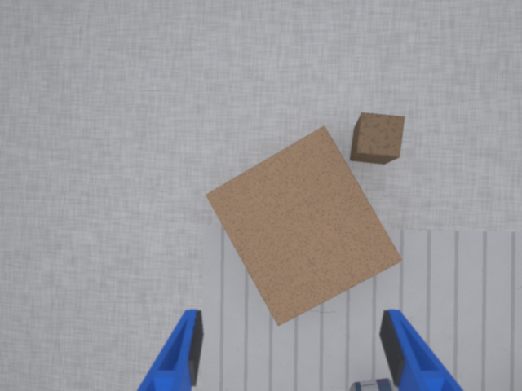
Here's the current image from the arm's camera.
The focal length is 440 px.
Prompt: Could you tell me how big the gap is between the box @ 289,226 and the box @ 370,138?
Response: roughly 5 mm

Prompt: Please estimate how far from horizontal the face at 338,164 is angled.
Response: roughly 0°

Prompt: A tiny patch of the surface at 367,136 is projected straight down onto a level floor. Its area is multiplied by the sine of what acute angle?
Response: roughly 90°

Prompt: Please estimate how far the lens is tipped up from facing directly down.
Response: roughly 8°

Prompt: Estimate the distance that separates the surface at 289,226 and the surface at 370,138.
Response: roughly 96 mm

